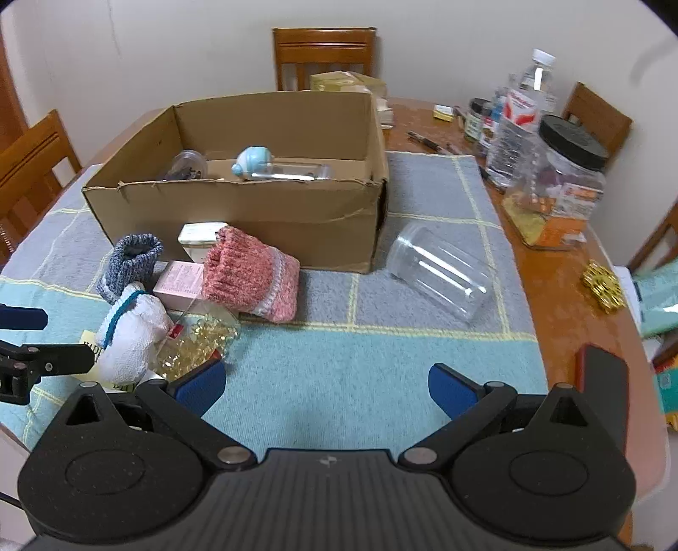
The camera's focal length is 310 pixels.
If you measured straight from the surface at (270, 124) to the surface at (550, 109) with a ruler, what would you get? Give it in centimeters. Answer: About 39.2 centimeters
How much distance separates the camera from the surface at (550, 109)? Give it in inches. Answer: About 11.5 inches
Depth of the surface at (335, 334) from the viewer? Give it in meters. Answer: About 0.261 meters
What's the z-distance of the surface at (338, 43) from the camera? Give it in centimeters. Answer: About 90.1 centimeters
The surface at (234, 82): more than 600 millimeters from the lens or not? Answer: Yes
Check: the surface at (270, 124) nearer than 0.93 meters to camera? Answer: Yes
